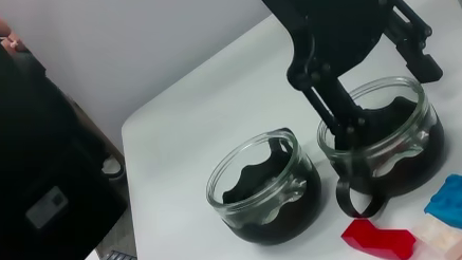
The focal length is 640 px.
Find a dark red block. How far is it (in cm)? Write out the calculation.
Position in the image: (391, 244)
Opposite edges: (374, 254), (381, 229)
Size in the image = sqrt((381 - 374)^2 + (254 - 229)^2) = 26 px
Actual size ≈ 1.6 cm
Distance = focal length * actual size / size in the image = 640 * 1.6 / 26 = 39.4 cm
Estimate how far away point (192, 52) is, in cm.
82.7
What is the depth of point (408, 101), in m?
0.422
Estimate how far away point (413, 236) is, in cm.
38.3
